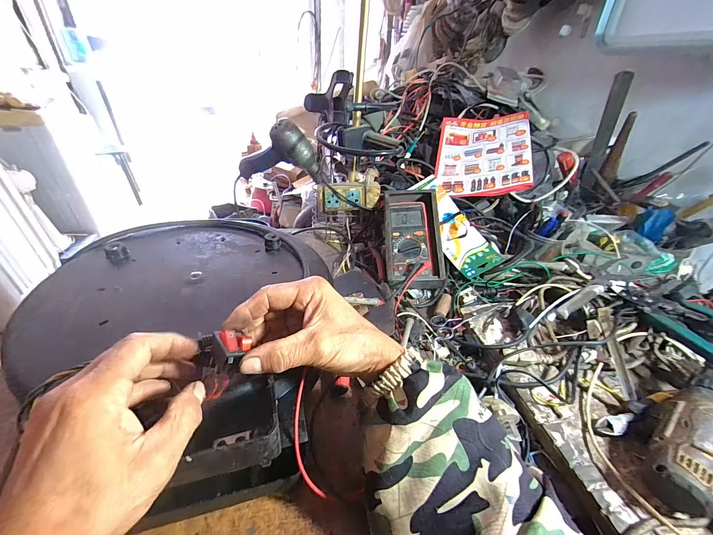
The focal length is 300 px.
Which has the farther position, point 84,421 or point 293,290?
point 293,290

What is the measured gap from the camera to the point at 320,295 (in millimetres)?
266

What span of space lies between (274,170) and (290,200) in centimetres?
36.4

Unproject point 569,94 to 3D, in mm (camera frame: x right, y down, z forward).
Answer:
(738, -599, 1052)

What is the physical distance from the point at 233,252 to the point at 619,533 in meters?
0.522

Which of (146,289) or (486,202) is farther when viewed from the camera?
(486,202)

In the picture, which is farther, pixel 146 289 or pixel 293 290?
pixel 146 289

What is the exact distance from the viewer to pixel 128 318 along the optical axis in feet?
1.057

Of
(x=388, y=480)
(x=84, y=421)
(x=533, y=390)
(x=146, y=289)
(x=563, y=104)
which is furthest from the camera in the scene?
(x=563, y=104)

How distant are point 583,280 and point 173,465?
0.637 metres

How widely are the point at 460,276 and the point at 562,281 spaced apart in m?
0.180

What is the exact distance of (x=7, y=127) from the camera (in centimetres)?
159.2

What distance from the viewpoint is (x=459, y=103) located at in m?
0.954

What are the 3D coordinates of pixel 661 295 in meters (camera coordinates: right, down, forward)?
(0.528, 0.048, 0.527)

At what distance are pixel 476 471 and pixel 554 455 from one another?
0.569ft

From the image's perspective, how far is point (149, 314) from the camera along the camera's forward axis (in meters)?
0.328

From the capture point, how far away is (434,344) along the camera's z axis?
0.484 meters

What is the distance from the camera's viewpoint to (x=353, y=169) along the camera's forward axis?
66.3 cm

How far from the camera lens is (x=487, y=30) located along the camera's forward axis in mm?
1124

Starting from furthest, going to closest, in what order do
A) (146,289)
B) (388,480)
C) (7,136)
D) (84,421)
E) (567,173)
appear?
(7,136) → (567,173) → (146,289) → (388,480) → (84,421)

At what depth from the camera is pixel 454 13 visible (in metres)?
1.177

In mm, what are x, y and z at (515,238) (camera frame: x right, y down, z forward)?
(354, -64, 679)

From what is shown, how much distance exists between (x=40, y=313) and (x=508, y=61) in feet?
4.771
